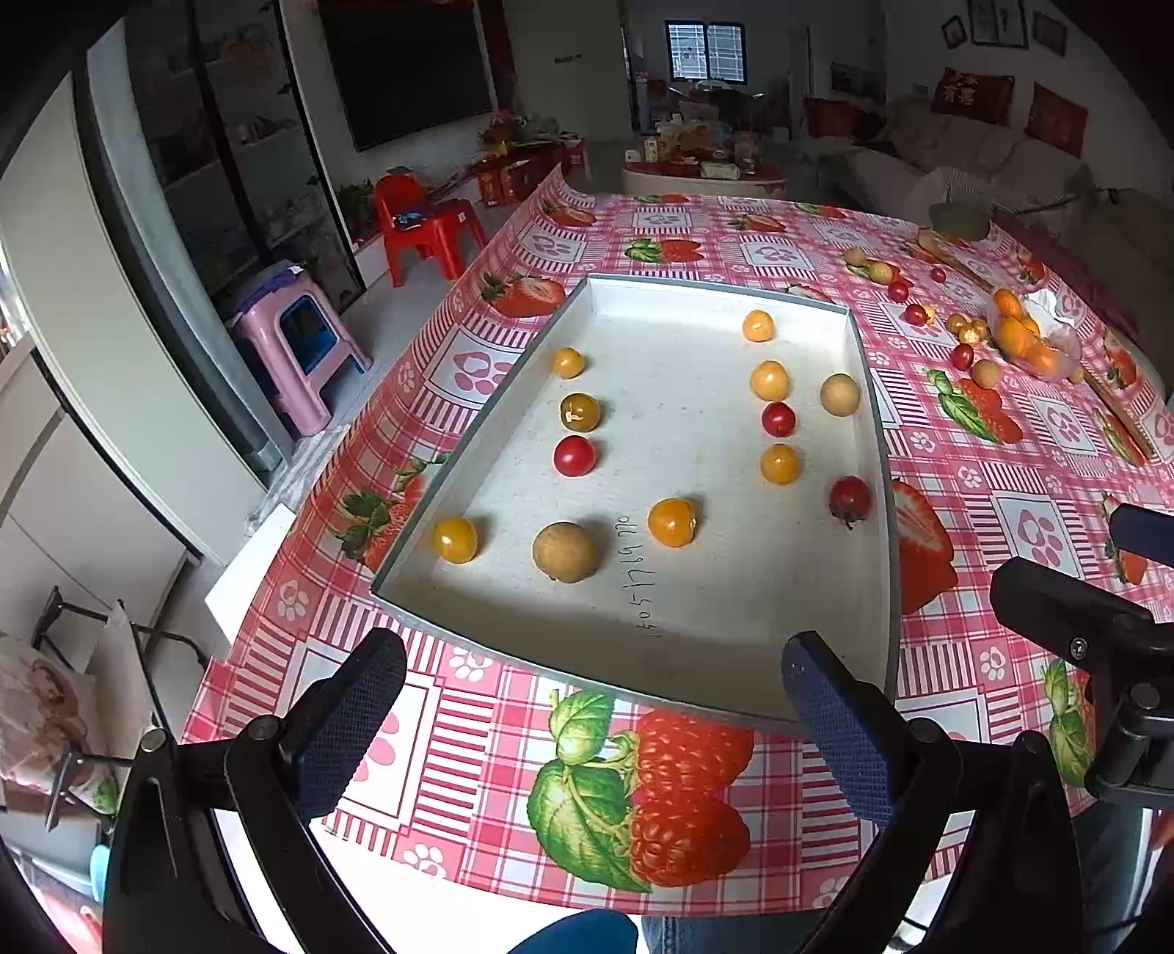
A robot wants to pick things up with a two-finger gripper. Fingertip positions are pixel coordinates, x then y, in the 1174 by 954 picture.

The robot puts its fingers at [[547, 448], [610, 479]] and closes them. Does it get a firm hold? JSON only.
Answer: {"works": true}

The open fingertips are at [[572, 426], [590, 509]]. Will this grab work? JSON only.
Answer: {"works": false, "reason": "blocked"}

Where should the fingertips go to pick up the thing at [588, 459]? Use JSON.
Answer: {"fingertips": [[518, 477], [631, 454]]}

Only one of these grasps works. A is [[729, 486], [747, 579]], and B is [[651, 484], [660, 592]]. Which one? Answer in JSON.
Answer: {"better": "B", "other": "misses"}

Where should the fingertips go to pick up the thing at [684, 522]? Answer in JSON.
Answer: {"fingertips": [[624, 528], [715, 538]]}

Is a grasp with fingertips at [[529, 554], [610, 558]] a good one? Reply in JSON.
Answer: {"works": true}

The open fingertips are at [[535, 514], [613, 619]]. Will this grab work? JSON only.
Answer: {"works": true}

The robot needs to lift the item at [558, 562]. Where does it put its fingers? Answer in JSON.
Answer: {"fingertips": [[516, 578], [619, 551]]}

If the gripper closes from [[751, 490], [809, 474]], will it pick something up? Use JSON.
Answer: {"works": true}

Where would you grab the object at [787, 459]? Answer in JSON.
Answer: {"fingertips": [[740, 462], [814, 488]]}

